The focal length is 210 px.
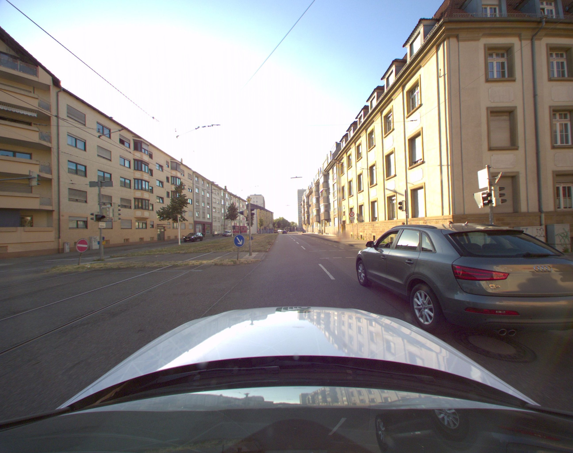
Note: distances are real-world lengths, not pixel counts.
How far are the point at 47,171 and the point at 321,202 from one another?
35.2 metres

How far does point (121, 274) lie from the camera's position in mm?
7970

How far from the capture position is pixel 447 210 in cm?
1139

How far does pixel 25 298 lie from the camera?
17.1 ft

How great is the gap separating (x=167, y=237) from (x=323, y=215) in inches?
1131

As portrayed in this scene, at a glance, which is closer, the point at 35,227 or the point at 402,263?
the point at 402,263

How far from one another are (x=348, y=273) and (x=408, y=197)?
1035 cm

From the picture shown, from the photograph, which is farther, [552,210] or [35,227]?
[35,227]

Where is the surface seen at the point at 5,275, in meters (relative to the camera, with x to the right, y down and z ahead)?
(-12.31, 2.13, 9.27)

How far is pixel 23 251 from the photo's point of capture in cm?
1753

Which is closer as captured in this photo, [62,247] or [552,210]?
[552,210]

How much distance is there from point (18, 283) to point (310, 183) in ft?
193

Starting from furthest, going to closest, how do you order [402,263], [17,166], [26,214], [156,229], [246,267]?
[156,229], [26,214], [17,166], [246,267], [402,263]

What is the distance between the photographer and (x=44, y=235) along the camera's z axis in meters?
19.0

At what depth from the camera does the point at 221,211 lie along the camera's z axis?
6940cm

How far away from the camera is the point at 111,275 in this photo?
7.83 meters

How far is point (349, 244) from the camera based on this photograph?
1953cm

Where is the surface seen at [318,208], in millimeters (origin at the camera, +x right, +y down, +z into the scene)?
(6495, -3789, 49225)

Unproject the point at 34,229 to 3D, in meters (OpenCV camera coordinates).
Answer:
(-21.62, 0.40, 18.10)

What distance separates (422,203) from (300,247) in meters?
9.48

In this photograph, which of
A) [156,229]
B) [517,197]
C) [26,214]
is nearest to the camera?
[517,197]

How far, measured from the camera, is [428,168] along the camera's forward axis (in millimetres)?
12631

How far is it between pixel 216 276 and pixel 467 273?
6.65m
